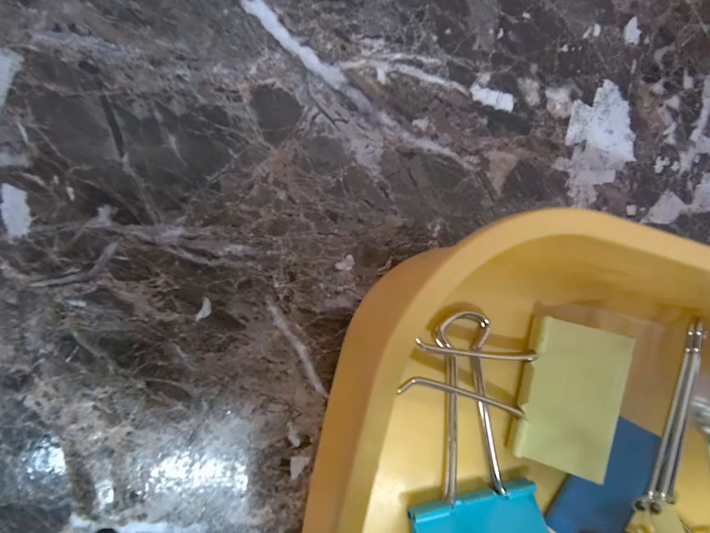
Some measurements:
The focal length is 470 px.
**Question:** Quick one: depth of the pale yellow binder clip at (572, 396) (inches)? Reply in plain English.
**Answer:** The pale yellow binder clip at (572, 396) sits about 6.7 in away.

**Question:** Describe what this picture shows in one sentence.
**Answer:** A yellow tray holding colourful binder clips sits on a dark brown marble surface with white veins and patches.

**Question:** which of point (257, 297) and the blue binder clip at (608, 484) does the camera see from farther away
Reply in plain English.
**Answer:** The blue binder clip at (608, 484) lies farther out.

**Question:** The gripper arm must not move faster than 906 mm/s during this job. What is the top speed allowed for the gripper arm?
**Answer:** 906 mm/s

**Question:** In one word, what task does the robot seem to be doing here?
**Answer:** Sorting

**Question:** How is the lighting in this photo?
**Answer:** The scene is well lit, with a bright glare reflecting off the surface at the lower left.

